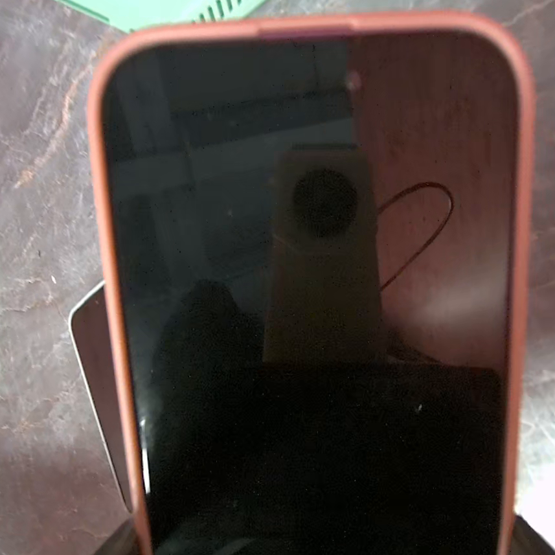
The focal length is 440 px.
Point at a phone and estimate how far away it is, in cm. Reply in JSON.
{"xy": [315, 155], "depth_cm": 7.6}
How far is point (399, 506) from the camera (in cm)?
8.6
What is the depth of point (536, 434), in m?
0.171
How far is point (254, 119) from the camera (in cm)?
7.5
